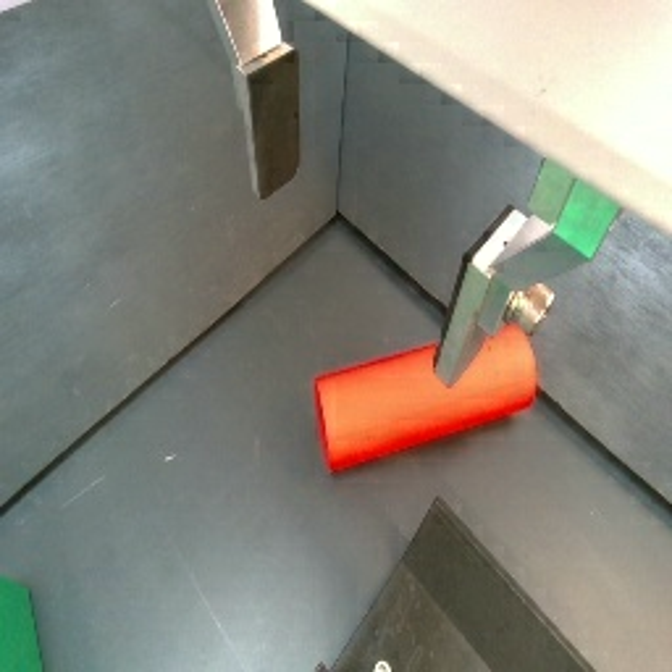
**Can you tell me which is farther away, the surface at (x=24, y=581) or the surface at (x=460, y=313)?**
The surface at (x=24, y=581)

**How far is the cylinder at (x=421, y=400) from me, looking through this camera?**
About 27.3 cm

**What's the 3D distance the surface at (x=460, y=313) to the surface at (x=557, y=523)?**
About 22.2 cm

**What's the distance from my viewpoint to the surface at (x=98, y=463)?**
About 30.0 cm

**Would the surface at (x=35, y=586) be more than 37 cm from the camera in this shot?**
No

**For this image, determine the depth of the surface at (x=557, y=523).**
About 27.9 cm

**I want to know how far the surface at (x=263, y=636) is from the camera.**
About 24.9 cm

